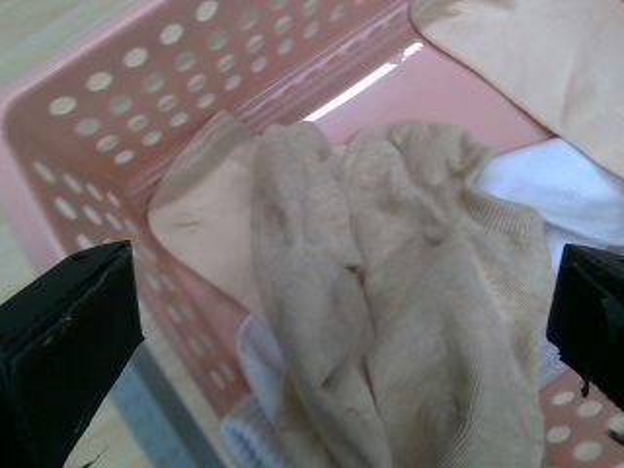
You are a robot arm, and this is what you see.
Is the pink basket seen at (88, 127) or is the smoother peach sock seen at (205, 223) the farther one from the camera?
The smoother peach sock is farther.
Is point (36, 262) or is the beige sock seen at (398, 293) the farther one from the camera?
The beige sock seen at (398, 293) is farther.
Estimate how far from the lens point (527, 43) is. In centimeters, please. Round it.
I'd say 22 cm.
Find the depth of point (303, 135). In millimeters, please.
About 205 mm from the camera.
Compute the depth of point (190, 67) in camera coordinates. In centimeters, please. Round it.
Looks like 17 cm.
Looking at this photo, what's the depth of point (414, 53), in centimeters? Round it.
That's 22 cm.
